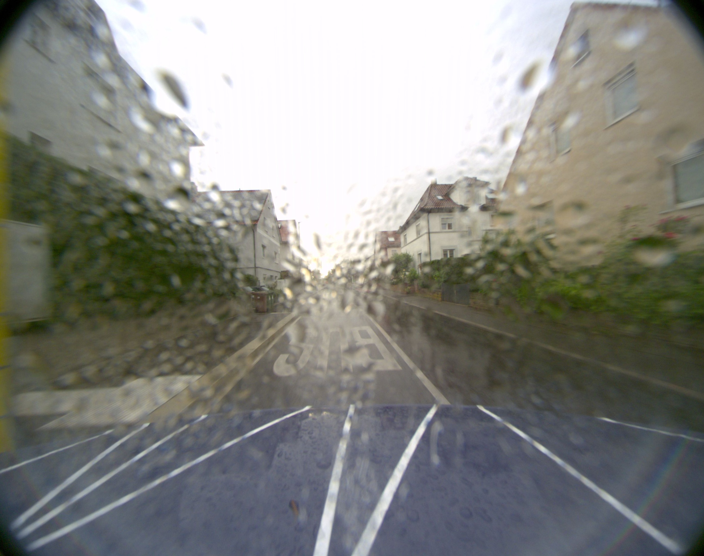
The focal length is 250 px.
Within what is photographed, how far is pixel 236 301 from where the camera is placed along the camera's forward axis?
10336 millimetres

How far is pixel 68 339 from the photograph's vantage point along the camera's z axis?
3.95 m

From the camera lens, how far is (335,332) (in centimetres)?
800

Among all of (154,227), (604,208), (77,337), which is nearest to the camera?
(77,337)

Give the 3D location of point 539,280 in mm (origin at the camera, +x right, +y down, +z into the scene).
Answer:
(5657, -23, 7531)

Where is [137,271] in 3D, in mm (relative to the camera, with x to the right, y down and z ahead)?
(-4371, -180, 4992)

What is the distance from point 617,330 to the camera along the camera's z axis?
206 inches

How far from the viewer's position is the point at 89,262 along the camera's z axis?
404 centimetres

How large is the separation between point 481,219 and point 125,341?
24.7 m

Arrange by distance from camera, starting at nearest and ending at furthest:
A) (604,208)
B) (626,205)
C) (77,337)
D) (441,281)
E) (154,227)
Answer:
(77,337) < (154,227) < (626,205) < (604,208) < (441,281)

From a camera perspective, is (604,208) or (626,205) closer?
(626,205)

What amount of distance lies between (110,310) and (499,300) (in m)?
10.7

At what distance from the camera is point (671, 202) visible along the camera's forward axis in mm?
5904

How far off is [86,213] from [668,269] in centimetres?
1007

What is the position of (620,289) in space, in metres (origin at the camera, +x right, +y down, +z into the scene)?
(5.67, 0.19, 5.25)

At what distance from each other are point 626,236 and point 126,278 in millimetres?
11929

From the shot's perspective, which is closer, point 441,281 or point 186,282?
point 186,282

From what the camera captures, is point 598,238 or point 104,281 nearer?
point 104,281

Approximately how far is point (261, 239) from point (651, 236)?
72.0ft

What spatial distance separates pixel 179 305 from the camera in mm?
6544

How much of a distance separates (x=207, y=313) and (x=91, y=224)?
4480 mm

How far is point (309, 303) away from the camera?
18304 mm

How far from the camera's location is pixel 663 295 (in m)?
4.58
